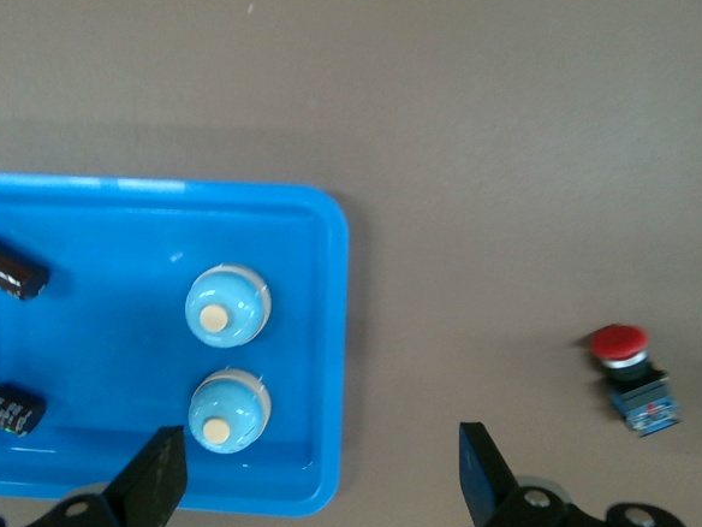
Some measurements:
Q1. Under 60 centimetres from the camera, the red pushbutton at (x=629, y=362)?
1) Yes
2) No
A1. 1

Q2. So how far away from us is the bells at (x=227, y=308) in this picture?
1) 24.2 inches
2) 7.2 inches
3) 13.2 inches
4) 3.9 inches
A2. 3

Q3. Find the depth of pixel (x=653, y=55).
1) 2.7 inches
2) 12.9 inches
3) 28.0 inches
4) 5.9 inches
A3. 2

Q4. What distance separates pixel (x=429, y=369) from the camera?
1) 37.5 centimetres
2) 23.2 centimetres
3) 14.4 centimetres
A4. 1

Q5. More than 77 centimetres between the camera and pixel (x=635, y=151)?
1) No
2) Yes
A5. 1

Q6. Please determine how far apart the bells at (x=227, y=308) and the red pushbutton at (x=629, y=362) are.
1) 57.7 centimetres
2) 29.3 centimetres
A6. 2

